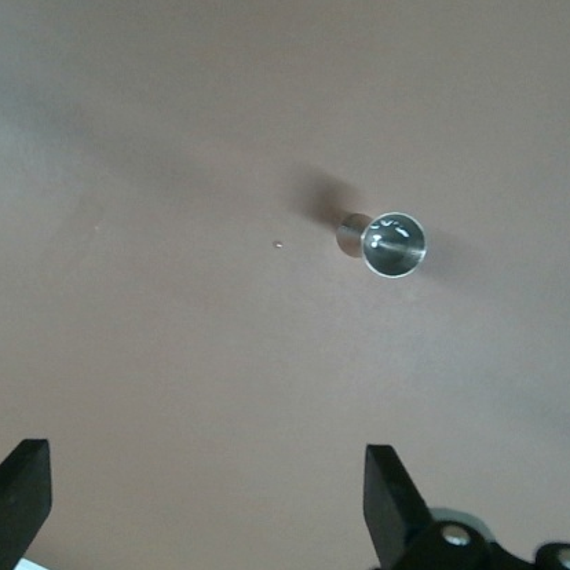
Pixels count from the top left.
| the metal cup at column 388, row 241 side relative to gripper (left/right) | right |
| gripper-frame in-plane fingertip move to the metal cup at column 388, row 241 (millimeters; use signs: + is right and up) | (120, 62) |
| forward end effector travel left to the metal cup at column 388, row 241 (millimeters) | 239 |
